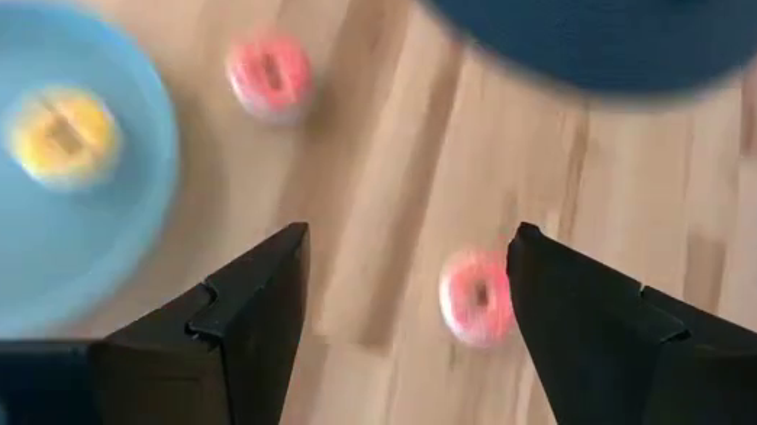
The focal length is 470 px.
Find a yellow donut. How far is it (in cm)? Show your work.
Location: (65, 139)
Edges: (9, 137), (119, 137)
Apparent size = 119 - 9 = 110 px
Actual size ≈ 5.9 cm
Depth = focal length × actual size / apparent size = 470 × 5.9 / 110 = 25.2 cm
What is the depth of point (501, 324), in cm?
27.1
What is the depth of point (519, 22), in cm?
34.1
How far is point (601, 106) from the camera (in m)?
0.337
